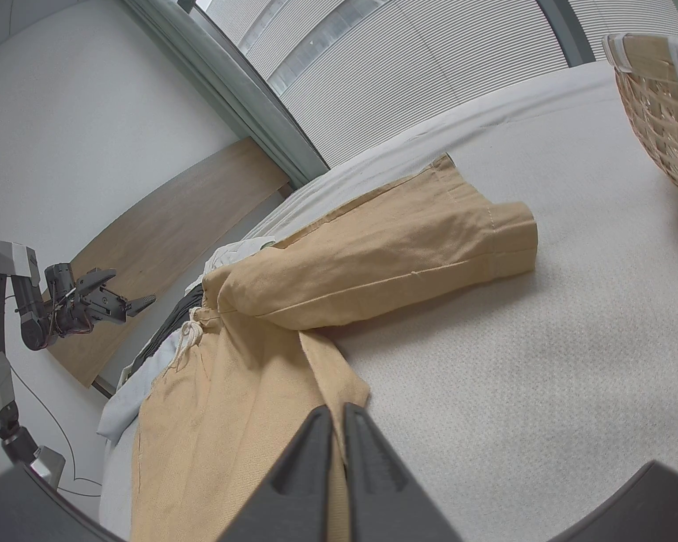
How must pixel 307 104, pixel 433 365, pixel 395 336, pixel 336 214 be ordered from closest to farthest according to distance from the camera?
pixel 433 365
pixel 395 336
pixel 336 214
pixel 307 104

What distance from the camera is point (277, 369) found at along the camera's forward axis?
0.134m

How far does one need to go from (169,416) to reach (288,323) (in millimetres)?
218

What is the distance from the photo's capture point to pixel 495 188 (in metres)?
0.159

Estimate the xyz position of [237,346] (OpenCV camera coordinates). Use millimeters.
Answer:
(-89, 65, 182)

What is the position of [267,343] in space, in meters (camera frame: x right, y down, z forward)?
(-0.054, 0.054, 0.162)

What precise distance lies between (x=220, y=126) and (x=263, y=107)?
0.371 m

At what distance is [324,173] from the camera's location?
1251 millimetres

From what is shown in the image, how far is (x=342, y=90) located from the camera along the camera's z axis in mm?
996

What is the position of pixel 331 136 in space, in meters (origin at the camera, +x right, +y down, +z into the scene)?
(-0.042, -0.765, 1.199)

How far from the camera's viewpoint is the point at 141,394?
306 mm

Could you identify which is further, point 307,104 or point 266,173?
point 266,173

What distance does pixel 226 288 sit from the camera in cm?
16.7

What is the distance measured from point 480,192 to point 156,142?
1.482 metres

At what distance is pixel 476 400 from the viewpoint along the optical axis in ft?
0.222

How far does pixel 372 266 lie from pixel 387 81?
1192 mm

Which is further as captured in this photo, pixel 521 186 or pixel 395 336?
pixel 521 186

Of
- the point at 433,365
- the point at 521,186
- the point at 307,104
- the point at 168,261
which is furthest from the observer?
the point at 307,104

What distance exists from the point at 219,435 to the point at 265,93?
149.9cm

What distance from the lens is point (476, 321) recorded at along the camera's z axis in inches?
3.64

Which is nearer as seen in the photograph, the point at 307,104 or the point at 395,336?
the point at 395,336

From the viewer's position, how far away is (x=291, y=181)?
4.651ft

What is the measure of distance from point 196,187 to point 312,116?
73.7cm
